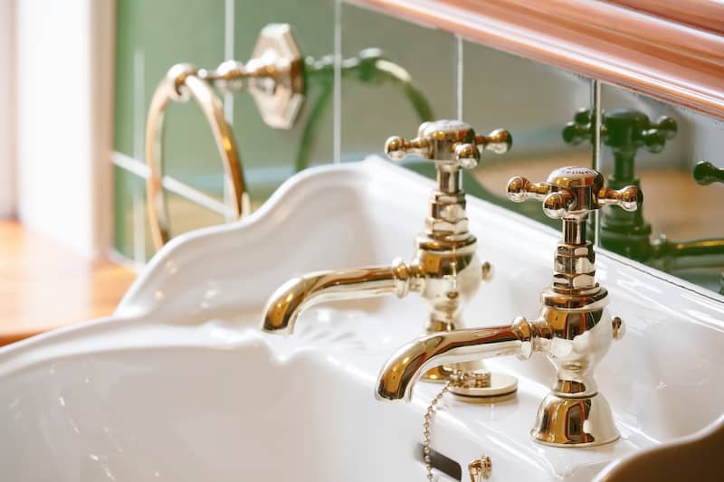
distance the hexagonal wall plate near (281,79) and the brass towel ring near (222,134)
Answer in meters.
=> 0.08
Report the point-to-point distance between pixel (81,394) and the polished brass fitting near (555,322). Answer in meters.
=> 0.31
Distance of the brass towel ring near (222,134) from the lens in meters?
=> 1.39
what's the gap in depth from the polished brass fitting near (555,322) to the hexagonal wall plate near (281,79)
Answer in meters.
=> 0.45
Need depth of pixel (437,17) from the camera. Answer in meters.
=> 1.21
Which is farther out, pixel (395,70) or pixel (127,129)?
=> pixel (127,129)
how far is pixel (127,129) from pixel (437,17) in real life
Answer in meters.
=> 0.67
